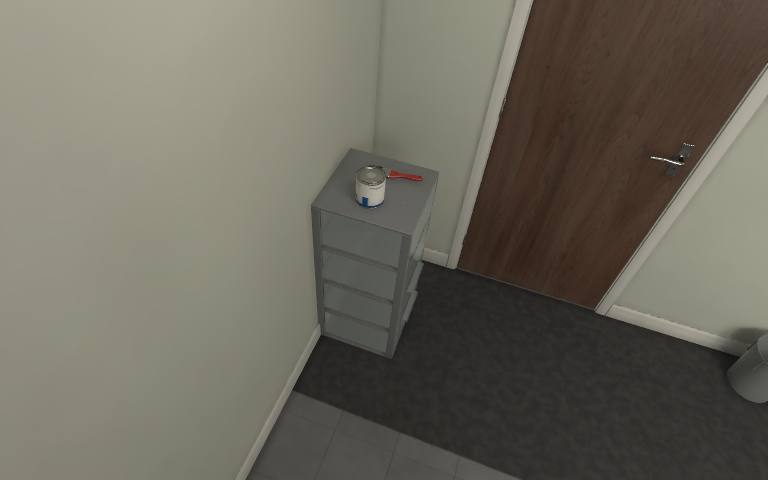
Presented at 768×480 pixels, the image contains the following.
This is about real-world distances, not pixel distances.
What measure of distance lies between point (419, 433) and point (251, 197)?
52.58 inches

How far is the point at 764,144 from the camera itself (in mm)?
1678

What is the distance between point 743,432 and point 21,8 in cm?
286.2

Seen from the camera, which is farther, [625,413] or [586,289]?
[586,289]

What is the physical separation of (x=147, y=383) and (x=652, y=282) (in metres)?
2.242

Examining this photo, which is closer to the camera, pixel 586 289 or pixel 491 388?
pixel 491 388

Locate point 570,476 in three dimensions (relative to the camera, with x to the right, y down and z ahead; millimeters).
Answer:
(785, 995, 1930)

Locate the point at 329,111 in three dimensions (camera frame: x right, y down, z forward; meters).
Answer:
(-0.190, -0.447, 1.595)

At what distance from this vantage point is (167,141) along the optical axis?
33.94 inches

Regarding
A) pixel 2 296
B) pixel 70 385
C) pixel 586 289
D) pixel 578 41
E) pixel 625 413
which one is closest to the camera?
pixel 2 296

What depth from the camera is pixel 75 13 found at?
619mm

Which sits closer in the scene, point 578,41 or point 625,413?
point 578,41

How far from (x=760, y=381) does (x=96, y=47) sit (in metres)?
2.770

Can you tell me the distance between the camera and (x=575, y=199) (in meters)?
2.101

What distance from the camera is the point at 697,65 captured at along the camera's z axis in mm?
1580

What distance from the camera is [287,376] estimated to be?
202.5cm

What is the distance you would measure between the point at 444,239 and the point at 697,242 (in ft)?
3.853

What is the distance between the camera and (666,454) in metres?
2.022

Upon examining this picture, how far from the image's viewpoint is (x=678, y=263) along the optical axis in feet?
7.048

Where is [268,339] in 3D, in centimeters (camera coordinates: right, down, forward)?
(-42.0, 36.2, 166.9)

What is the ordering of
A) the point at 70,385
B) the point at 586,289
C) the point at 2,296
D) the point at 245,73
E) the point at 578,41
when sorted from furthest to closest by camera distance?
the point at 586,289 → the point at 578,41 → the point at 245,73 → the point at 70,385 → the point at 2,296

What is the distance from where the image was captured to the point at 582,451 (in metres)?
2.005

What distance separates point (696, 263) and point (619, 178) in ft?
1.946
